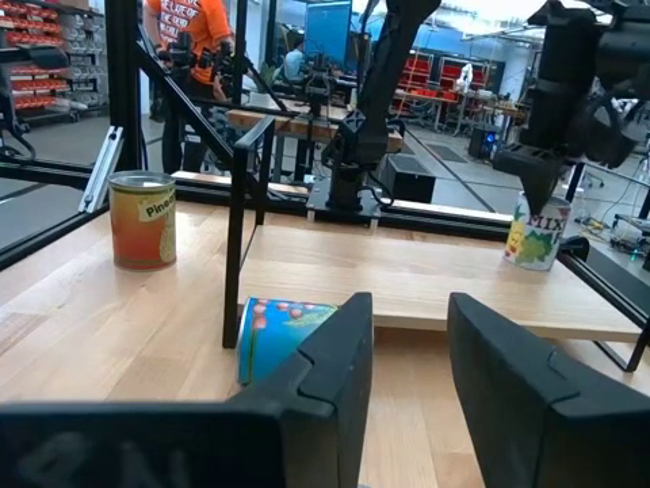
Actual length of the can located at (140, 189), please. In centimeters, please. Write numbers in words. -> eleven centimetres
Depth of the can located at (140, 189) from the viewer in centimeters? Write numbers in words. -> forty-six centimetres
